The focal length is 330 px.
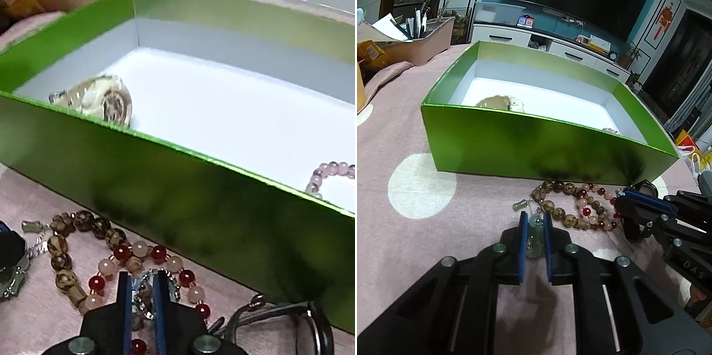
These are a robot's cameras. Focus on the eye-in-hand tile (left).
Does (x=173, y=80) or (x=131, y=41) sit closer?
(x=173, y=80)

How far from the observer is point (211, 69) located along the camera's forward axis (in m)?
0.297

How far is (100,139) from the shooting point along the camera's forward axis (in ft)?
0.432

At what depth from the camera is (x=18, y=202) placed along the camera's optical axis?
0.639 feet

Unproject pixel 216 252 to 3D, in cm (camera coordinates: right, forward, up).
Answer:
(1.8, 14.4, -3.3)

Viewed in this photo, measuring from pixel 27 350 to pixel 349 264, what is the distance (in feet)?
0.476

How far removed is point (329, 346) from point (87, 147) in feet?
0.426

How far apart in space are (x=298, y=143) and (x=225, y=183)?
136 mm

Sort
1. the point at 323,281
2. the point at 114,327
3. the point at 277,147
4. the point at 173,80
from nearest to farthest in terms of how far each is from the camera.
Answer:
1. the point at 114,327
2. the point at 323,281
3. the point at 277,147
4. the point at 173,80

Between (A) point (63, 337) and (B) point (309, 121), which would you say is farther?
(B) point (309, 121)

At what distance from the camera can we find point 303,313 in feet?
0.379

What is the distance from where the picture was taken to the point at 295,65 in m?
0.265

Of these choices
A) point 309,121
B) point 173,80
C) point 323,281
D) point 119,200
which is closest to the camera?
point 323,281

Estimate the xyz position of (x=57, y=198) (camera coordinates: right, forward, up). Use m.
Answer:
(-0.075, 0.195, -0.013)

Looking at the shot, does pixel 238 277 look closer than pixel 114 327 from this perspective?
No

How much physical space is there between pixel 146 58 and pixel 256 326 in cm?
27.0

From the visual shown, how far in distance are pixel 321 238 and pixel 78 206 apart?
139 millimetres

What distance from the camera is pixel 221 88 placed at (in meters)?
0.274

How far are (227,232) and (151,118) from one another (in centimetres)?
14.1

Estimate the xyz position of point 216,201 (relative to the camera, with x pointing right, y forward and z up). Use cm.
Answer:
(1.4, 12.0, -0.9)

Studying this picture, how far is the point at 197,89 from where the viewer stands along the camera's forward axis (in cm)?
27.3

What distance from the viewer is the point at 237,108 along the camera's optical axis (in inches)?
9.93

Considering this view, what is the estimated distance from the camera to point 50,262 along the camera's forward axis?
163 millimetres
